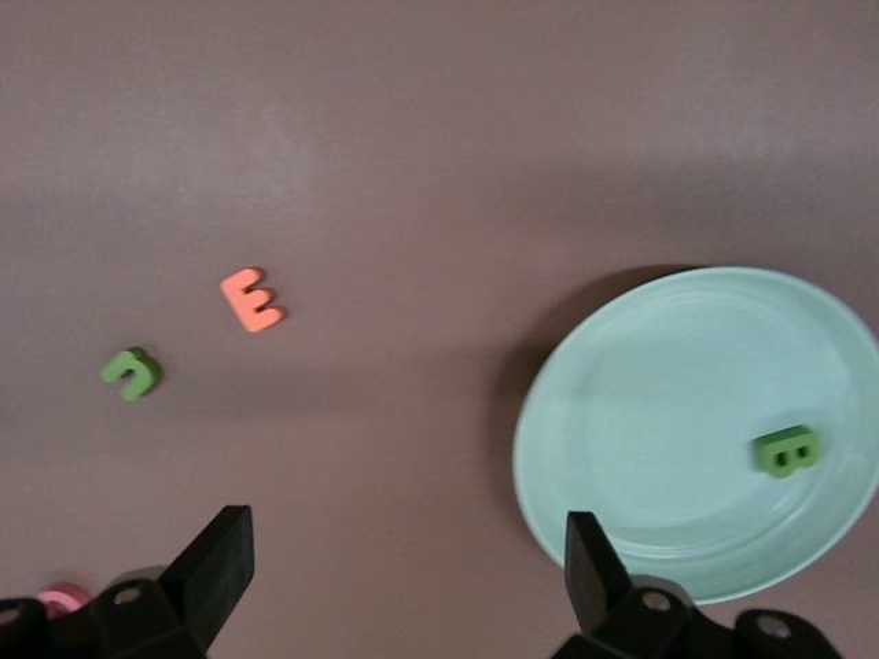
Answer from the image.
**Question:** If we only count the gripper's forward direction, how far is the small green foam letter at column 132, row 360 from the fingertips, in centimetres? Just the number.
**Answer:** 13.0

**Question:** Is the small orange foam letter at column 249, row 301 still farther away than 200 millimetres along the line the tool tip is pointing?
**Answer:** nope

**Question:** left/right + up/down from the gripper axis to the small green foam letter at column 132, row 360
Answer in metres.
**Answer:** left 0.161, up 0.037

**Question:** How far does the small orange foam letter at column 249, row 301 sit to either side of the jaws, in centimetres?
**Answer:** left 9.3

